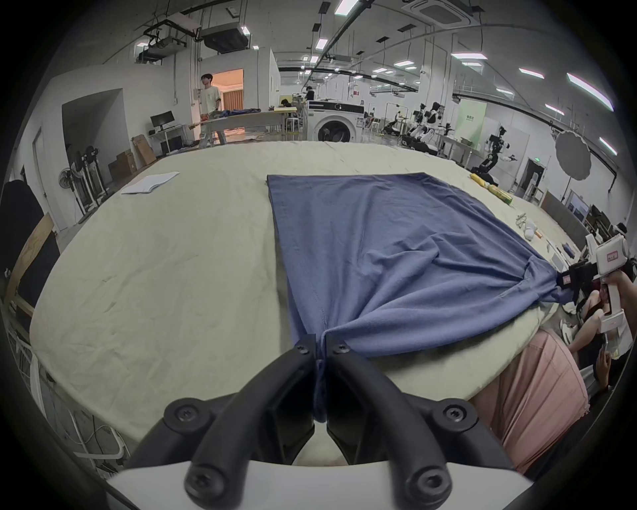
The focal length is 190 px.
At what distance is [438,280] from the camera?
239mm

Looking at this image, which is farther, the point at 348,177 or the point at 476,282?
the point at 348,177

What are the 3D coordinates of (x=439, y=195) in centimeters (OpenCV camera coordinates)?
(34.0, -17.0, 44.7)

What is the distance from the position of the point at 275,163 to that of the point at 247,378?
1.921 feet

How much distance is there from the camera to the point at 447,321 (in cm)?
14.1

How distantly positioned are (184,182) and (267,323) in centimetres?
51.9

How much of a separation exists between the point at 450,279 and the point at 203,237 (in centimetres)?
39.7

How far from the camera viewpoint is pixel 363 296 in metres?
0.213

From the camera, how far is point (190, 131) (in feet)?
13.457

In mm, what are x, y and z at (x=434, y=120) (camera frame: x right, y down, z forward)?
(2896, -3414, 3337)

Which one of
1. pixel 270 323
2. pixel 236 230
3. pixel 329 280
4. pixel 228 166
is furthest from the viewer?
pixel 228 166

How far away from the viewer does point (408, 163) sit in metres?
0.717

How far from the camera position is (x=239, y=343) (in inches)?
6.47

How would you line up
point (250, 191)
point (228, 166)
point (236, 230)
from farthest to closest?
point (228, 166) > point (250, 191) > point (236, 230)

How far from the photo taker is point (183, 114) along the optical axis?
364.3 cm

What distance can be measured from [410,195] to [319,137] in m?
1.710

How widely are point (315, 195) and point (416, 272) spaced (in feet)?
0.840

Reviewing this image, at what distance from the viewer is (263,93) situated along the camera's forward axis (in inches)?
172.62

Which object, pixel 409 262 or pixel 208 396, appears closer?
pixel 208 396

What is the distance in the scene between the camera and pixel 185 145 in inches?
162.61

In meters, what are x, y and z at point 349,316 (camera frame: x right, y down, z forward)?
(0.033, 0.066, 0.193)

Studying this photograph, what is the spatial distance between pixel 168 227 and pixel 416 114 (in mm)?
6768
